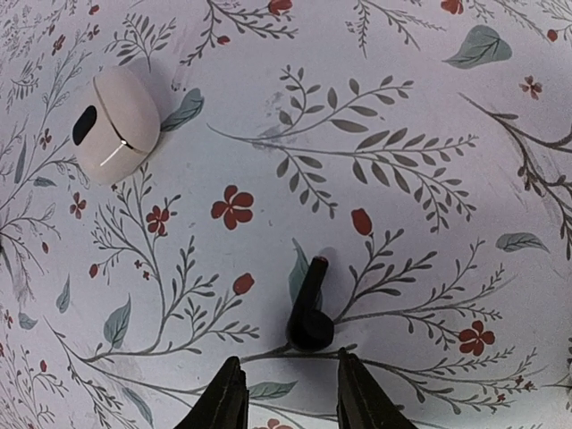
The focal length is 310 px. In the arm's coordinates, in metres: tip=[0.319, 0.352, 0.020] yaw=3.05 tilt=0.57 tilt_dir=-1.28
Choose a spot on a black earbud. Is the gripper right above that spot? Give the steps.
Black earbud: at (310, 328)
Going straight down, the gripper lands at: (298, 355)
Gap right in the image ≈ 0.006 m
Gap up in the image ≈ 0.013 m
Image right, in the arm's axes = (cos(yaw), sin(yaw)) = (cos(3.05), sin(3.05)) = (-0.996, 0.091)
Image up, in the arm's axes = (-sin(yaw), cos(yaw)) = (-0.091, -0.996)
Move = gap right × image right + gap up × image up = 0.006 × (-0.996, 0.091) + 0.013 × (-0.091, -0.996) = (-0.007, -0.012) m
New position = tip + move = (0.319, 0.352) + (-0.007, -0.012) = (0.312, 0.340) m
Distance to move = √((-0.007)² + (-0.012)²) = 0.014 m
Lined up (within 0.02 m)? 0.014 < 0.02, so yes
